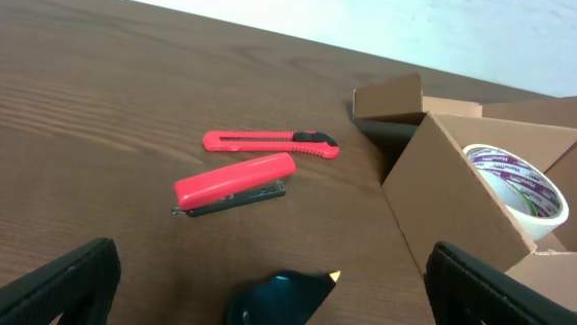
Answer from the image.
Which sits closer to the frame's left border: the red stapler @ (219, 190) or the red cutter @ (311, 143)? The red stapler
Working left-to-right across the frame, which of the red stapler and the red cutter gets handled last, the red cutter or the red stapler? The red cutter
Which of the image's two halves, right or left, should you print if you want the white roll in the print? Right
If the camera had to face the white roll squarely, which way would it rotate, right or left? Right
